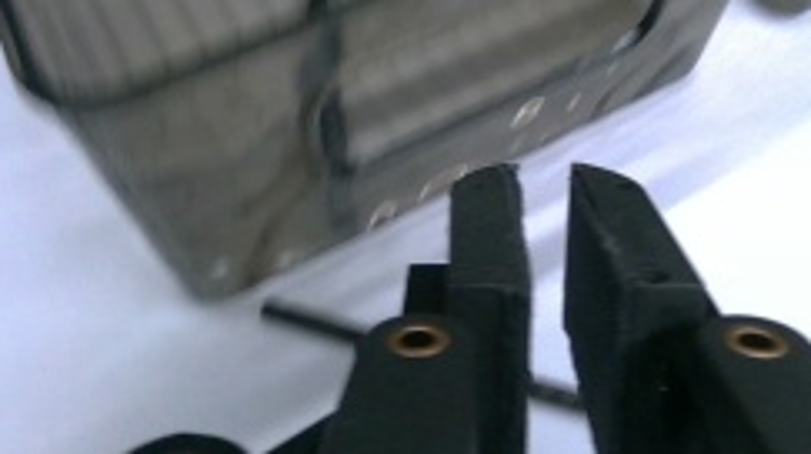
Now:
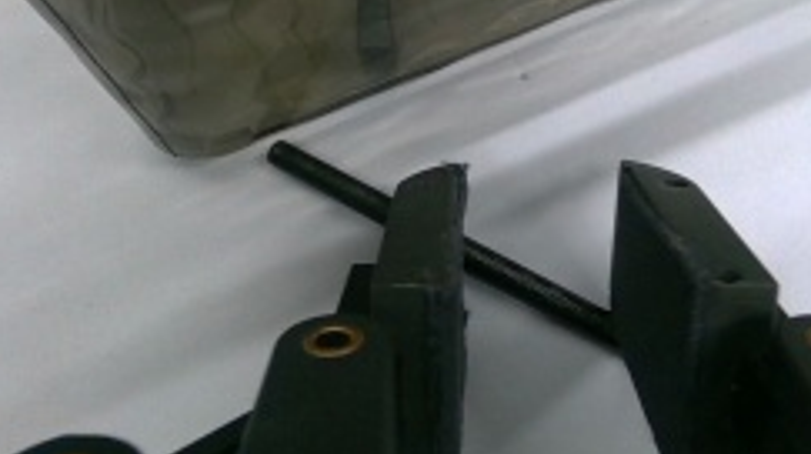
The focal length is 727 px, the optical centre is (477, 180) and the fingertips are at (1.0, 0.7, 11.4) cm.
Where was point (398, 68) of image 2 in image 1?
[356, 228]
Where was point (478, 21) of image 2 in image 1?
[413, 190]
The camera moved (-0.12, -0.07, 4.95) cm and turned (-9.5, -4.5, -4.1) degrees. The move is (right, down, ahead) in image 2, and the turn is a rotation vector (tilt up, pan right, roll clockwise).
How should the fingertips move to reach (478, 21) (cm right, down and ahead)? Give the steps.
Same point in image 1: (413, 190)
Lens distortion: small
Corrected for the turn = (413, 190) rotated by (9.5, 4.5, 4.1) degrees = (474, 66)
Parallax in y = 66 - 21 = 45 px
Pixels from centre = 66 - 180 = -114 px
Depth = (focal length × move down - pixels from centre × move ahead) / parallax = (727 × (-0.07) - (-114) × 4.95) / 45 = (-50.89 - (-564.3)) / 45 = 513.41 / 45 = 11.4 cm
Right of the camera = (x - centre x) × depth / focal length = (478 - 477) × 11.4 / 727 = 0.0 cm
Down from the camera = (y - centre y) × depth / focal length = (21 - 180) × 11.4 / 727 = -2.5 cm
From the fingertips = (right, down, depth) - fingertips = (0.0, -2.5, 11.4) - (1.0, 0.7, 11.4) = (-1.0, -3.2, 0.0) cm
Between the fingers? no
